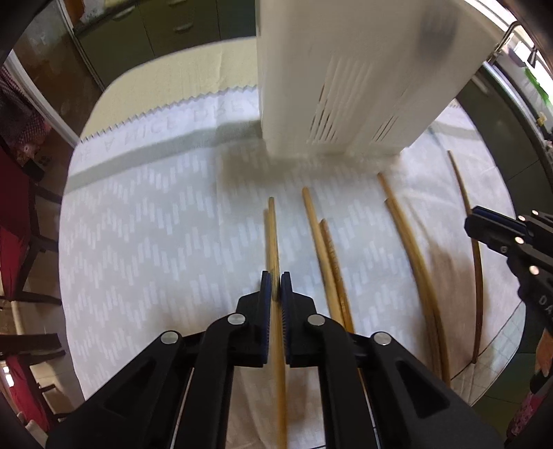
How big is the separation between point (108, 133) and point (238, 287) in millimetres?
226

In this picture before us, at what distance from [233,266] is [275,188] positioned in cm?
6.5

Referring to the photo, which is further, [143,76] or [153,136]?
[143,76]

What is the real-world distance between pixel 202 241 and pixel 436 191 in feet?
0.718

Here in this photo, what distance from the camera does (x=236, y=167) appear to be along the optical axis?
0.162m

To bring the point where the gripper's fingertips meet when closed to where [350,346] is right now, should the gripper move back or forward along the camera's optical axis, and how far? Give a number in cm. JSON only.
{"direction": "back", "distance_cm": 7.0}

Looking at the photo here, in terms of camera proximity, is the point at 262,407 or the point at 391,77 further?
the point at 262,407

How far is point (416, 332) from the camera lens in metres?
0.131

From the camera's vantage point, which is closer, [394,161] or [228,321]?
[228,321]

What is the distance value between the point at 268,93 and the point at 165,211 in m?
0.114

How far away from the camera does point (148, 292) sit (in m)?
0.133

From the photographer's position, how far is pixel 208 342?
2.46 inches

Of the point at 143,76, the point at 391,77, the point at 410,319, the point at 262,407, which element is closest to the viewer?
the point at 391,77

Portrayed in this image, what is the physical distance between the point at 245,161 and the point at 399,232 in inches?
5.42

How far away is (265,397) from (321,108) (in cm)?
19.7

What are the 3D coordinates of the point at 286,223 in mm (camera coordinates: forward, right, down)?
(151, 8, -2)

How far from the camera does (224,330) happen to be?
0.229 ft

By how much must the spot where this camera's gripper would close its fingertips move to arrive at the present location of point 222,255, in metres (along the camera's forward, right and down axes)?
(0.012, -0.036, -0.015)

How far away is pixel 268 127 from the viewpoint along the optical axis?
133 millimetres

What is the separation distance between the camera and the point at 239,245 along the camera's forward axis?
145 mm

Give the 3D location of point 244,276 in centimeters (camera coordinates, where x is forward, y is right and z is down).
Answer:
(14.0, -2.1, 3.3)

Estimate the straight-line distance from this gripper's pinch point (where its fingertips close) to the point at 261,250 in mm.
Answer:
25

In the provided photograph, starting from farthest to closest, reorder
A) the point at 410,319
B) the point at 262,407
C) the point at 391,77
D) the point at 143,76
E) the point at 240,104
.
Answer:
the point at 143,76, the point at 240,104, the point at 410,319, the point at 262,407, the point at 391,77

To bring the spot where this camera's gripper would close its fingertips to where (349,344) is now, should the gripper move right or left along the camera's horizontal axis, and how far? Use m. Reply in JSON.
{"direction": "right", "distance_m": 0.026}

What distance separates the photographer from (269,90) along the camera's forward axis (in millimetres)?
99

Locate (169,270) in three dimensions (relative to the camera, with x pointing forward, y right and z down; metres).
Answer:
(0.138, -0.076, 0.032)

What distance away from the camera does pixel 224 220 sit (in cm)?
15.0
